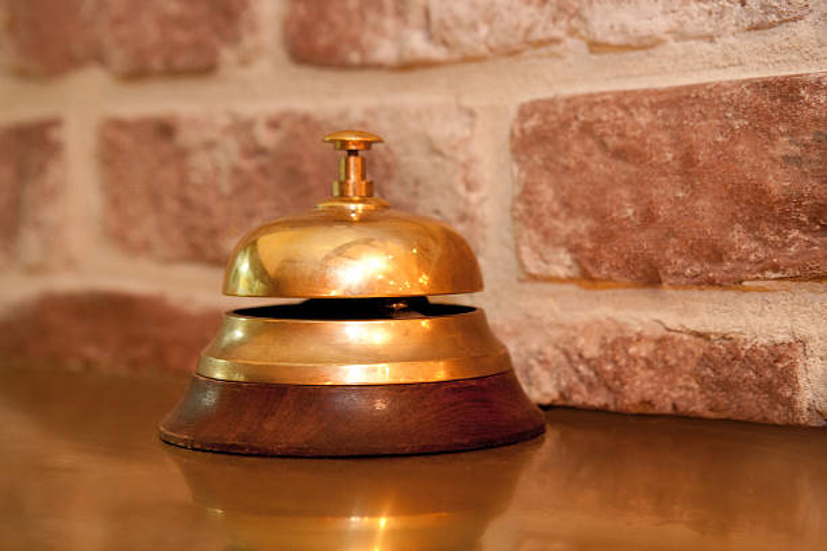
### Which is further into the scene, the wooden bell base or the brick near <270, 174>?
the brick

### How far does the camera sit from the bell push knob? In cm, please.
46.6 centimeters

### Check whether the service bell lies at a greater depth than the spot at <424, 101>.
no

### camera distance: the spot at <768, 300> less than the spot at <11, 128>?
yes

